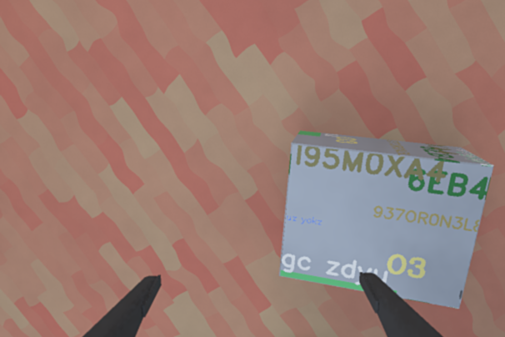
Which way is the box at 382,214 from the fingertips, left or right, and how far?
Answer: Approximately 0.070 m right.
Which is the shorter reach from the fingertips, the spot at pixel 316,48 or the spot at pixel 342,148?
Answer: That's the spot at pixel 342,148.
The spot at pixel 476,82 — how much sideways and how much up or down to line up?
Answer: 0.137 m right and 0.075 m up in the tool frame.
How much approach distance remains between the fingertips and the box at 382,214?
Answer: About 0.065 m.
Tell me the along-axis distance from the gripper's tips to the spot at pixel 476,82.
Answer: 0.100 m ahead.
